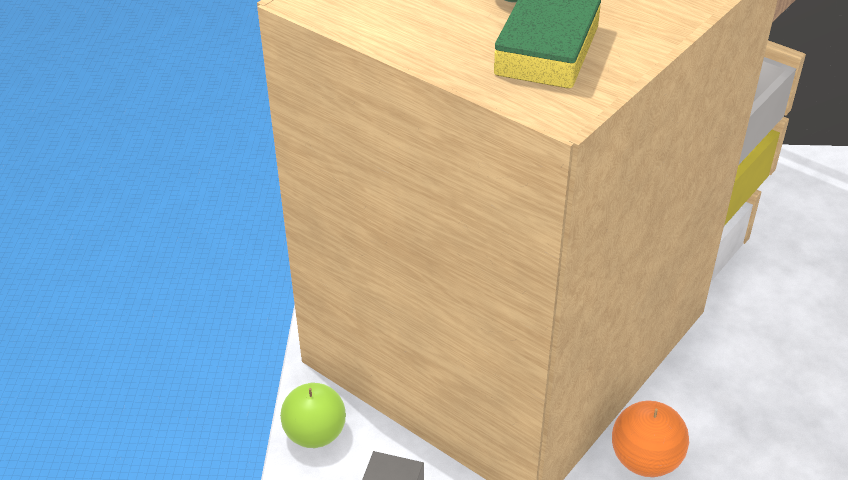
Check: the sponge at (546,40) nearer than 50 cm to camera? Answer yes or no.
no

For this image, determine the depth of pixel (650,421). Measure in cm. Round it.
about 100 cm

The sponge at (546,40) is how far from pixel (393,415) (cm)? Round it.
about 46 cm

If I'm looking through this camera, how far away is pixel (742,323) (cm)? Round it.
about 118 cm

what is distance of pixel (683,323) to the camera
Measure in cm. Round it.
about 114 cm

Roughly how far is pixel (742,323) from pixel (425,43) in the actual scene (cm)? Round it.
about 55 cm

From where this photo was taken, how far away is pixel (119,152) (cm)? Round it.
about 246 cm

